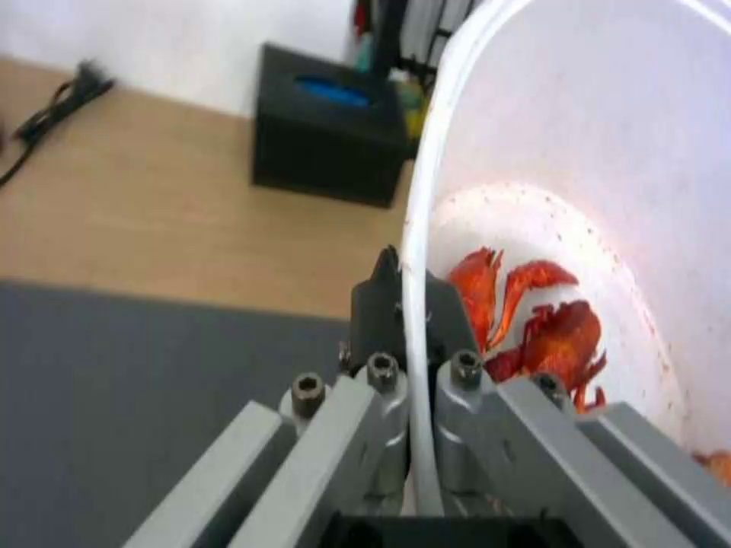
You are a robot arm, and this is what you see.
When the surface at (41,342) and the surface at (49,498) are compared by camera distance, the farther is the surface at (41,342).
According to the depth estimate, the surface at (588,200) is 0.222 m from the camera.
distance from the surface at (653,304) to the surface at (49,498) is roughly 0.422 m
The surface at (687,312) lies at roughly 0.210 m from the camera.
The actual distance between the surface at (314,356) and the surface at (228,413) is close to 0.095 m.
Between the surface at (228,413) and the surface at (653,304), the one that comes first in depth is the surface at (653,304).
